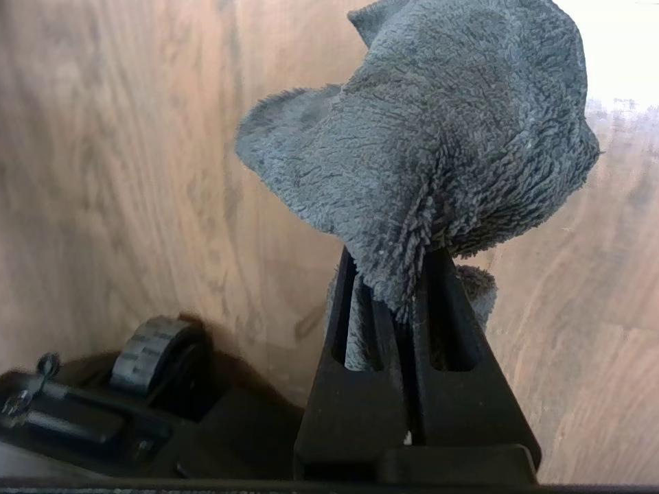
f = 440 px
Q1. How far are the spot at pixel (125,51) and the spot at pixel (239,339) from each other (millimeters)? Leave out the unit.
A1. 375

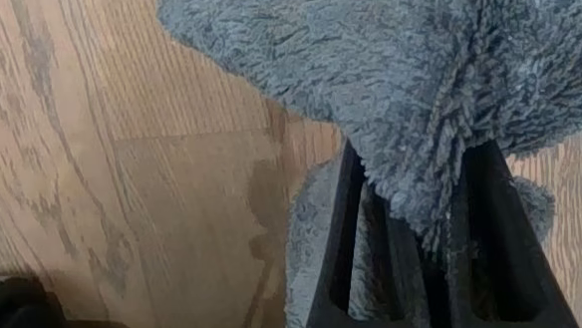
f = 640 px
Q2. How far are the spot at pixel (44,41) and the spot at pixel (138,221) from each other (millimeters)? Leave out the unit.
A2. 161

